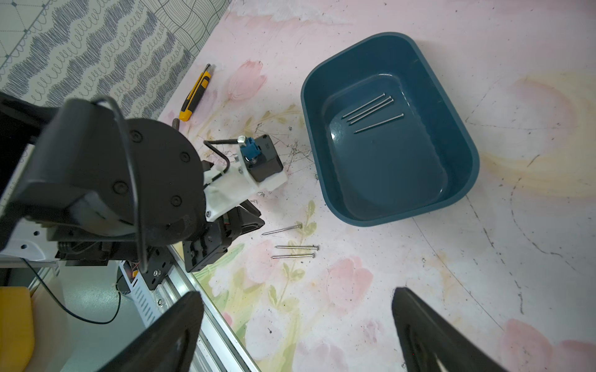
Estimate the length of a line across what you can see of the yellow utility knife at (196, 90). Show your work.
Physical size ≈ 16.1 cm
Opposite edges: (181, 120), (211, 65)
Size in the image = √((211 - 181)² + (120 - 65)²) = 63 px
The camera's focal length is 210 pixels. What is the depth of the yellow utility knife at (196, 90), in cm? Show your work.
Distance = focal length · physical size / size in the image = 210 · 16.1 / 63 = 53.7 cm
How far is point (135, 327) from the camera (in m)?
0.40
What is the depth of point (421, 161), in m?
0.28
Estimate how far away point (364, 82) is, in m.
0.35
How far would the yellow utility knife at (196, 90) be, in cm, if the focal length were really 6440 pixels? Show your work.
Distance = focal length · physical size / size in the image = 6440 · 16.1 / 63 = 1645.8 cm
